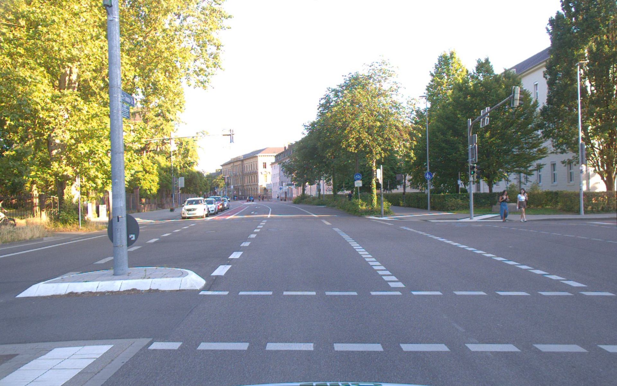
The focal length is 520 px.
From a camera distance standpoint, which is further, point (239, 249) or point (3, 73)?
point (3, 73)

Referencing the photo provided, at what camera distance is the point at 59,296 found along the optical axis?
27.7ft

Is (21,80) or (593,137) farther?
(593,137)

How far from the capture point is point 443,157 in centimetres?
4159

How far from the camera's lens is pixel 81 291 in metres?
8.59

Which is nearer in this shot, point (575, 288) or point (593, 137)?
point (575, 288)

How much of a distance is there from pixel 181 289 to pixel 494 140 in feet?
108

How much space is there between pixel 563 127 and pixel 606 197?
610 centimetres

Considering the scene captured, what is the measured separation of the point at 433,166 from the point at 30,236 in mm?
30817

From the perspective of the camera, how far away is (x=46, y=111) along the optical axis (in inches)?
880

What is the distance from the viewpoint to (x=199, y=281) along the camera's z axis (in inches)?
350

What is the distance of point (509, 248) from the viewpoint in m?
14.6

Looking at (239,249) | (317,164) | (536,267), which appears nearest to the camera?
(536,267)

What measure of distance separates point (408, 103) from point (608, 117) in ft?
45.8

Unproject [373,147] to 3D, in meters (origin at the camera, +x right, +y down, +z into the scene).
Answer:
(4.32, -2.90, 37.25)

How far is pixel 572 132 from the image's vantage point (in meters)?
34.3

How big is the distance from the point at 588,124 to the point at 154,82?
2795cm

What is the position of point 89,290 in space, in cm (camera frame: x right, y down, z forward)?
(-371, 160, 860)

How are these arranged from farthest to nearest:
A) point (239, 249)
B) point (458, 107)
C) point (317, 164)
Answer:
point (317, 164)
point (458, 107)
point (239, 249)

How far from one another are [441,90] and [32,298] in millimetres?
44295

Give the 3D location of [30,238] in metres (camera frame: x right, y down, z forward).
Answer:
(-12.06, 1.97, 22.11)

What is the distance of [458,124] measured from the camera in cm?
3991

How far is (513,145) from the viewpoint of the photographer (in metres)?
37.0
